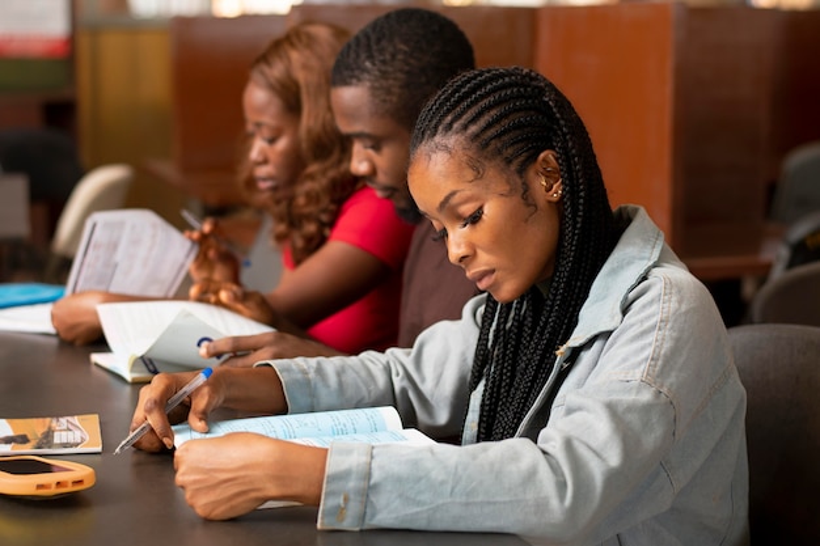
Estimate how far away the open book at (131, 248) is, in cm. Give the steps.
Opposite edges: (76, 252), (196, 251)
Physical span ≈ 18.0 cm
Span in pixels = sqrt((196 - 76)^2 + (252 - 251)^2) = 120 px
Focal length ≈ 2200 px
Distance = focal length * physical span / span in pixels = 2200 * 18.0 / 120 = 330.0 cm
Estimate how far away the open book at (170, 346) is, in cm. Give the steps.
Opposite edges: (104, 338), (271, 329)
Physical span ≈ 21.8 cm
Span in pixels = sqrt((271 - 104)^2 + (338 - 329)^2) = 167 px
Distance = focal length * physical span / span in pixels = 2200 * 21.8 / 167 = 287.2 cm
